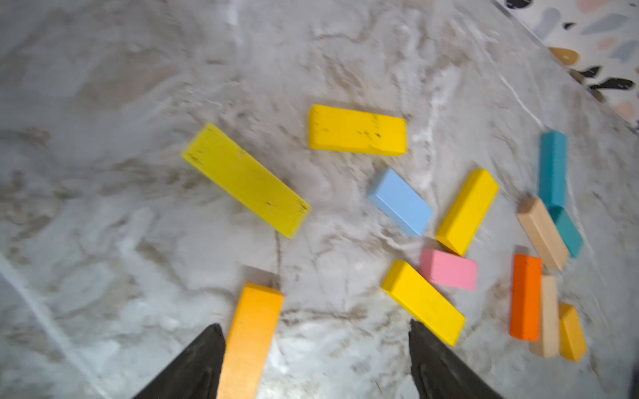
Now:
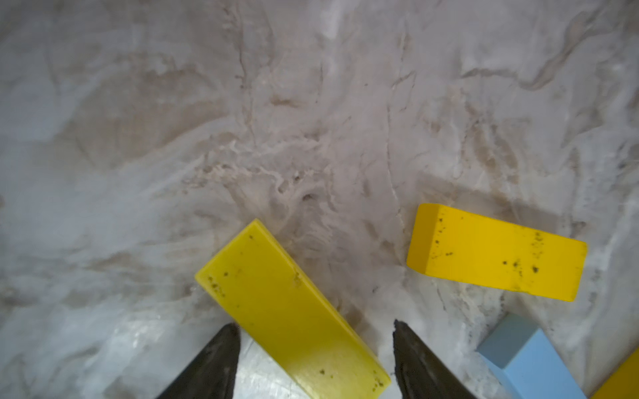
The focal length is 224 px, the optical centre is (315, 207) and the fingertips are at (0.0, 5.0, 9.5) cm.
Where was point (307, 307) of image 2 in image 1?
[251, 166]
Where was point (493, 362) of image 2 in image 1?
[370, 193]
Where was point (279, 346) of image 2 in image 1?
[238, 189]
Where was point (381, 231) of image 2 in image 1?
[290, 131]
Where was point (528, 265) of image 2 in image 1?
[373, 133]
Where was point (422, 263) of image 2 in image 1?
[311, 137]
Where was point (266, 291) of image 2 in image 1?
[224, 159]
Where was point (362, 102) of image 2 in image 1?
[261, 58]
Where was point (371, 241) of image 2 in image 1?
[285, 137]
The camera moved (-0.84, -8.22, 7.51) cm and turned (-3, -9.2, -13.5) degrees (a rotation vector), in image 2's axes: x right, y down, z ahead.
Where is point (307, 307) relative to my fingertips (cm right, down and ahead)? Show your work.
Same point in image 1: (251, 166)
Lens distortion: small
Without the rotation = (251, 166) rotated by (3, 9.2, 13.5) degrees = (300, 146)
Shift in y = 146 - 307 = -161 px
Pixels from centre = 146 - 207 = -61 px
Depth = (focal length * move down - pixels from centre * move ahead) / shift = (224 * (-8.22) - (-61) * 7.51) / (-161) = (-1841.28 - (-458.11)) / (-161) = -1383.17 / (-161) = 8.6 cm
Right of the camera ≈ -0.3 cm
Down from the camera ≈ 3.6 cm
From the fingertips = (right, down, depth) - fingertips = (-0.3, 3.6, 8.6) - (0.0, 5.0, 9.5) = (-0.3, -1.4, -0.9) cm
Between the fingers? maybe
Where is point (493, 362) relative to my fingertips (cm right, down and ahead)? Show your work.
Same point in image 1: (370, 193)
Lens distortion: small
Without the rotation = (370, 193) rotated by (3, 9.2, 13.5) degrees = (413, 199)
Shift in y = 199 - 362 = -163 px
Pixels from centre = 199 - 207 = -8 px
Depth = (focal length * move down - pixels from centre * move ahead) / shift = (224 * (-8.22) - (-8) * 7.51) / (-163) = (-1841.28 - (-60.08)) / (-163) = -1781.2 / (-163) = 10.9 cm
Right of the camera ≈ 8.7 cm
Down from the camera ≈ 7.1 cm
From the fingertips = (right, down, depth) - fingertips = (8.7, 7.1, 10.9) - (0.0, 5.0, 9.5) = (8.7, 2.1, 1.4) cm
Between the fingers? no
